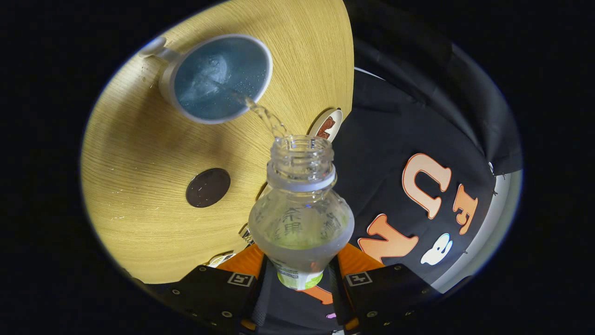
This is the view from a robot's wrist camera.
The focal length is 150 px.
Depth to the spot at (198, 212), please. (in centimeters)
Somewhere near 27.5 centimeters.
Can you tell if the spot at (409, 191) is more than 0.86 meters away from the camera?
No.
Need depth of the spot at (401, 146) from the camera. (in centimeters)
It's about 61.3 centimeters away.
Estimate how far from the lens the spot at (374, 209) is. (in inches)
It's roughly 22.1 inches from the lens.
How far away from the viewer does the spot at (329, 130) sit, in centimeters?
I'd estimate 51.8 centimeters.
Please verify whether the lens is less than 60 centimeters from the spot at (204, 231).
Yes.
